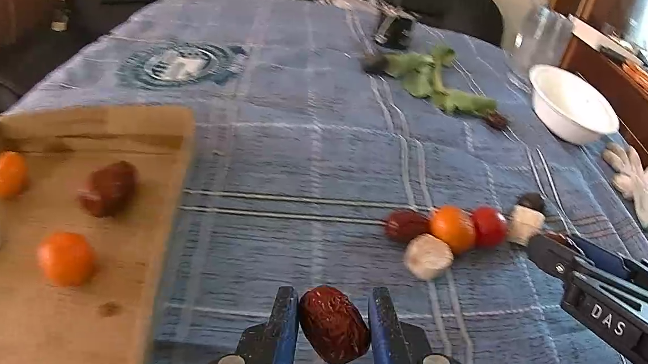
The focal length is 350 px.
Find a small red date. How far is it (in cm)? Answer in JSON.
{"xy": [333, 326], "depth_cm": 10.9}
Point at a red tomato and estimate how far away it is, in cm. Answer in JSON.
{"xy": [491, 227], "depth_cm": 22.7}
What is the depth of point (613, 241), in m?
0.264
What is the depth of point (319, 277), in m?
0.201
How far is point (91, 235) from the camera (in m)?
0.179
